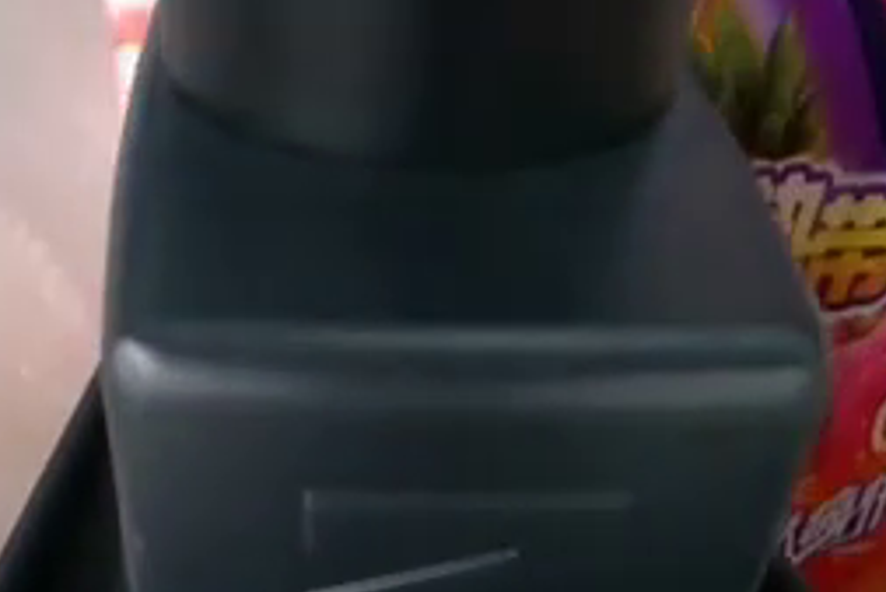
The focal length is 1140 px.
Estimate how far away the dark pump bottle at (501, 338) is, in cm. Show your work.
True size ≈ 3.4 cm
Endpoints: (106, 338), (821, 338)
Size in the image = 821 - 106 = 715 px
Distance from the camera = focal length × true size / size in the image = 1140 × 3.4 / 715 = 5.4 cm
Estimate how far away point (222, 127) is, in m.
0.065
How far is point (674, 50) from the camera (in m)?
0.064
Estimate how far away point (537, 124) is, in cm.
6.0
